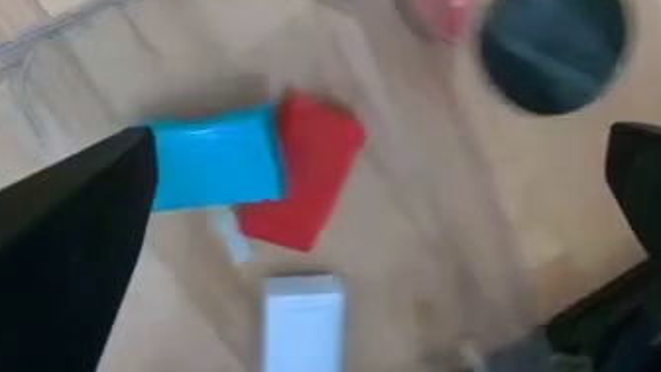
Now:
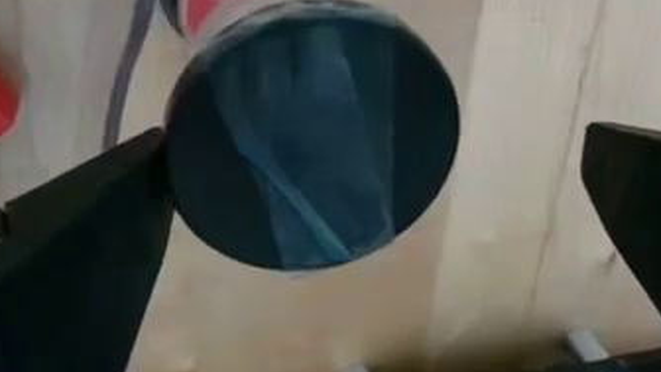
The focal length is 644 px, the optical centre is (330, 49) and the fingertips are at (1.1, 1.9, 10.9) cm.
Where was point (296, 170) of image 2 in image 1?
[556, 53]
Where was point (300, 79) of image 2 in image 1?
[529, 12]
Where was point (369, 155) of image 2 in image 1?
[587, 32]
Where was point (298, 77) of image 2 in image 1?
[528, 11]
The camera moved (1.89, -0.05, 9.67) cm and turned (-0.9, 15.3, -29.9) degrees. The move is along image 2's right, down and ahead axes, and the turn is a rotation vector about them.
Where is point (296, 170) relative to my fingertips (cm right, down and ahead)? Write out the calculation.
Same point in image 1: (556, 53)
Lens distortion: small
Without the rotation = (556, 53) rotated by (0.9, -15.3, 29.9) degrees = (355, 107)
Parallax in y = 107 - 170 = -63 px
Pixels from centre = 107 - 49 = 58 px
Depth = (focal length × move down - pixels from centre × move ahead) / parallax = (644 × (-0.05) - 58 × 9.67) / (-63) = (-32.2 - 560.86) / (-63) = -593.06 / (-63) = 9.4 cm
Right of the camera = (x - centre x) × depth / focal length = (296 - 330) × 9.4 / 644 = -0.5 cm
Down from the camera = (y - centre y) × depth / focal length = (170 - 49) × 9.4 / 644 = 1.8 cm
From the fingertips = (right, down, depth) - fingertips = (-0.5, 1.8, 9.4) - (1.1, 1.9, 10.9) = (-1.6, -0.1, -1.5) cm
Between the fingers? yes
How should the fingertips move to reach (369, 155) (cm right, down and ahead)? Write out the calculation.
Same point in image 1: (587, 32)
Lens distortion: small
Without the rotation = (587, 32) rotated by (0.9, -15.3, 29.9) degrees = (389, 103)
Parallax in y = 103 - 155 = -52 px
Pixels from centre = 103 - 49 = 54 px
Depth = (focal length × move down - pixels from centre × move ahead) / parallax = (644 × (-0.05) - 54 × 9.67) / (-52) = (-32.2 - 522.18) / (-52) = -554.38 / (-52) = 10.7 cm
Right of the camera = (x - centre x) × depth / focal length = (369 - 330) × 10.7 / 644 = 0.6 cm
Down from the camera = (y - centre y) × depth / focal length = (155 - 49) × 10.7 / 644 = 1.8 cm
From the fingertips = (right, down, depth) - fingertips = (0.6, 1.8, 10.7) - (1.1, 1.9, 10.9) = (-0.5, -0.1, -0.2) cm
Between the fingers? yes
